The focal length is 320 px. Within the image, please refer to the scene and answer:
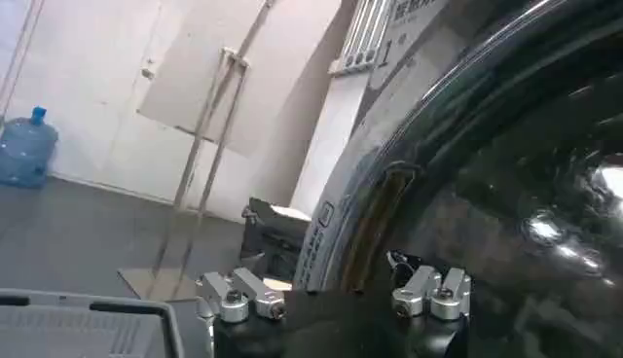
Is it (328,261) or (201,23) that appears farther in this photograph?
(201,23)

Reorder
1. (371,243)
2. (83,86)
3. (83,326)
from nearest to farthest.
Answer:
(371,243)
(83,326)
(83,86)

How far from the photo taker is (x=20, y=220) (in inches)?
61.55

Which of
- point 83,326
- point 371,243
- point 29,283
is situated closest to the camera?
point 371,243

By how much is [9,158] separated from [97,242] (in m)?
1.127

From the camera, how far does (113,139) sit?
2.823 meters

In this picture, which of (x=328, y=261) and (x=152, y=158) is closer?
(x=328, y=261)

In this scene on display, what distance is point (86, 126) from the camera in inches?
106.49

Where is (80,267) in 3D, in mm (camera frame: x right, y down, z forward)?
(-954, 330, 1294)

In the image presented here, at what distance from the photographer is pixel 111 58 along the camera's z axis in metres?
2.687

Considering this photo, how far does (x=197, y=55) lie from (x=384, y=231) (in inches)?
48.13

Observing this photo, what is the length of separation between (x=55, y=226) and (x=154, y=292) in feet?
2.594

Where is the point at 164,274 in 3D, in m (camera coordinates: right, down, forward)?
(-0.703, 0.417, 1.499)

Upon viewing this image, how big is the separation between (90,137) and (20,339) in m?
2.620

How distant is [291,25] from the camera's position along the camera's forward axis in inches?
55.49

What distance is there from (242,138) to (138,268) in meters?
0.775

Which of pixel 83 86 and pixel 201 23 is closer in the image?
pixel 201 23

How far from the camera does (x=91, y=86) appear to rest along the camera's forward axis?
266.0 centimetres

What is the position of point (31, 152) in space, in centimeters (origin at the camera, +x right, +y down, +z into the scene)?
(-194.1, -22.7, 218.0)

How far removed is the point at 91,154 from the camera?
2776 millimetres

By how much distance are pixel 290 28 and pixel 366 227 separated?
133.8cm

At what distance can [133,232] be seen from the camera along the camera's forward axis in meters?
1.984

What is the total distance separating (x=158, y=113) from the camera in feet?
4.152
